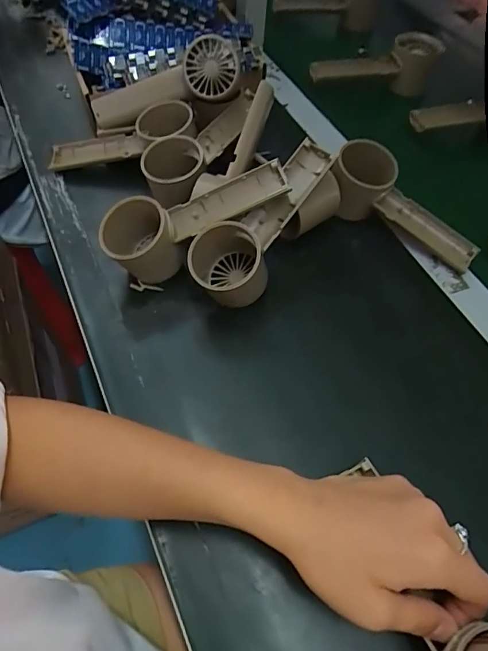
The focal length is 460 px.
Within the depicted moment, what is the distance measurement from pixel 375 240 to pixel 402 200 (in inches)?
1.82

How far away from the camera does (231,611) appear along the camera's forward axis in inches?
10.98

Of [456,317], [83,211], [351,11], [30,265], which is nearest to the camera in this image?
[456,317]

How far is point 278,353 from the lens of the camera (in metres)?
0.384

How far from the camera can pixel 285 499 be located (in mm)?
259

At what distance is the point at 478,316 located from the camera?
0.411 m

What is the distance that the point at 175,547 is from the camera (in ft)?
0.976

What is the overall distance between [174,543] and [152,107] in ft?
1.314

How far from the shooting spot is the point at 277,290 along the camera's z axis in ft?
1.298

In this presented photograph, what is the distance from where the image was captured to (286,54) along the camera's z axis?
2.389 feet

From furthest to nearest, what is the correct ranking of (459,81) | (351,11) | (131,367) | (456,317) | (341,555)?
(351,11) > (459,81) > (456,317) > (131,367) > (341,555)

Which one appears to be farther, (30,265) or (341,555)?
(30,265)

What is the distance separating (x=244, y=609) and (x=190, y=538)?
0.175ft

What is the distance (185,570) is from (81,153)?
16.34 inches

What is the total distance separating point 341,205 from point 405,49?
0.308 metres

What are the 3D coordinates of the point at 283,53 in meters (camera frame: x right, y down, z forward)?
(0.063, -0.433, 0.725)

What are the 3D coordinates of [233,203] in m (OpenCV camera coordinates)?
(-0.009, -0.104, 0.387)

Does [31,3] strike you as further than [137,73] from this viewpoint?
Yes

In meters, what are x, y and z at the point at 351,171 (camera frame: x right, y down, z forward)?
(0.097, -0.138, 0.409)

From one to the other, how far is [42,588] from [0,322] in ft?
1.608

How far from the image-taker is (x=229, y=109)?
475 mm

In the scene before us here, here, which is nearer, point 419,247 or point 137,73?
point 419,247

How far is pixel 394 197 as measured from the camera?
442 millimetres
